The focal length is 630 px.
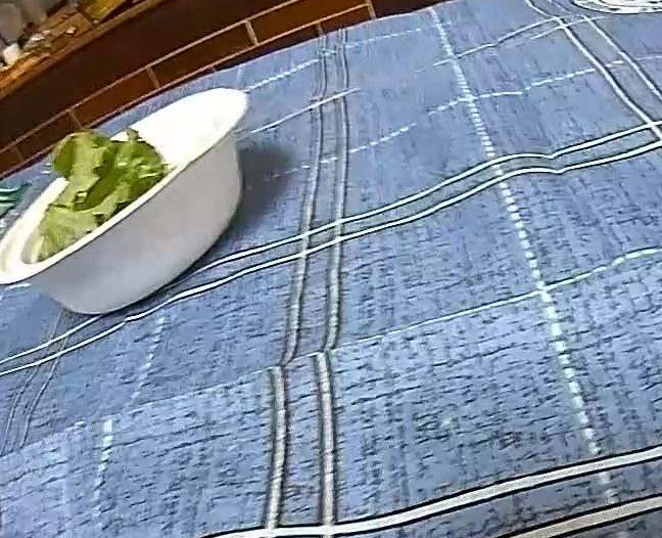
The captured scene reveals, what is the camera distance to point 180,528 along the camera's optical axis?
174mm

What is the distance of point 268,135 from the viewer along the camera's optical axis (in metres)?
0.394

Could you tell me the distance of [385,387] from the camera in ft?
0.606

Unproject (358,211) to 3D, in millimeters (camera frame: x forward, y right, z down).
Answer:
(275, 11, -25)

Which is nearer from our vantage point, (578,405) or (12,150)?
(578,405)

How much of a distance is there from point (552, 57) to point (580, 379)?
238 mm

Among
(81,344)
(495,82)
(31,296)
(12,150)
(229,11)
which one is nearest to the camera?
(81,344)

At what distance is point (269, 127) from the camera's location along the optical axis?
1.325ft

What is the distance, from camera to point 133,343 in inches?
10.64

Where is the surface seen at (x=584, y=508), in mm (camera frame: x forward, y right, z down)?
(128, 58, 54)

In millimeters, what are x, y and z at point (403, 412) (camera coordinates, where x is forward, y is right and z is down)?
(175, 20, 41)

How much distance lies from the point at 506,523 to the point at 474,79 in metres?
0.268

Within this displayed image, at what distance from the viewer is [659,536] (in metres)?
0.115

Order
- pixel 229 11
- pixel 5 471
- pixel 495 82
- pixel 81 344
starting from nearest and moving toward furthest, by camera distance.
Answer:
pixel 5 471 < pixel 81 344 < pixel 495 82 < pixel 229 11

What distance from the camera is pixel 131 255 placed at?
0.876ft

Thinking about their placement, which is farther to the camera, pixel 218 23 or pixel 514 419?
pixel 218 23

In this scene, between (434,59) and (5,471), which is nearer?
(5,471)

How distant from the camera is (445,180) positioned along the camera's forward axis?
0.873ft

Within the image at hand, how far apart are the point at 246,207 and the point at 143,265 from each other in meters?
0.070

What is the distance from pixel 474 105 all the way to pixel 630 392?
0.662ft

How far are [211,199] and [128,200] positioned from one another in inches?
1.54

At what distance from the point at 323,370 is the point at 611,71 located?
0.221 m

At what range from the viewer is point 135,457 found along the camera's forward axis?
204 millimetres
